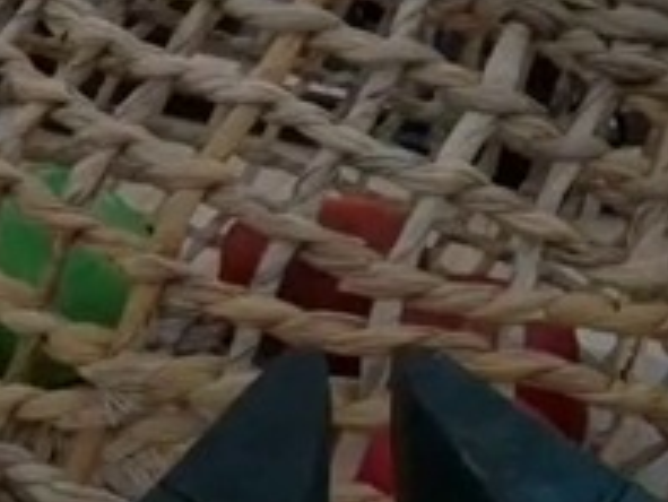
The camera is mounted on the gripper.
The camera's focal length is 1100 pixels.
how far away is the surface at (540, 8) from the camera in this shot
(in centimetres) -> I'd say 21.7 centimetres.
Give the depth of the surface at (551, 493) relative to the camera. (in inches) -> 3.0 inches from the camera.
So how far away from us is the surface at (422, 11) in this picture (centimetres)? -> 21.5 centimetres, roughly.
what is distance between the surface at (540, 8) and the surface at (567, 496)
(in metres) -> They're about 0.159 metres apart.
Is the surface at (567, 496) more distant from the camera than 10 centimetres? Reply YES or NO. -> NO
